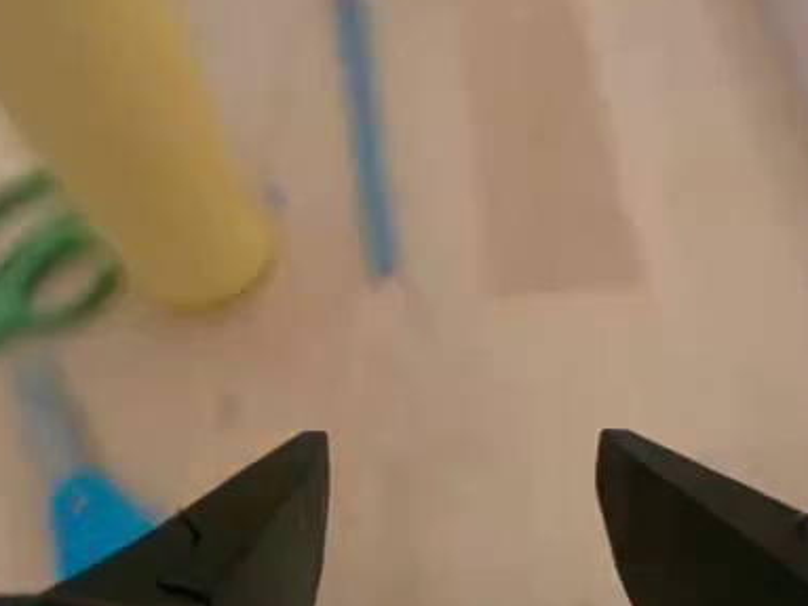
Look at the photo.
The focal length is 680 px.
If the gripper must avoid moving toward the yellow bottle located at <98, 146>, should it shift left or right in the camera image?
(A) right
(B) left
(A)
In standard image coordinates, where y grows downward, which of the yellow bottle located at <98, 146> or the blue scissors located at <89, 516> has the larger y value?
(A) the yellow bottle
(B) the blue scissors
(B)
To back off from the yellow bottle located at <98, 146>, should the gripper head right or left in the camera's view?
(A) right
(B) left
(A)
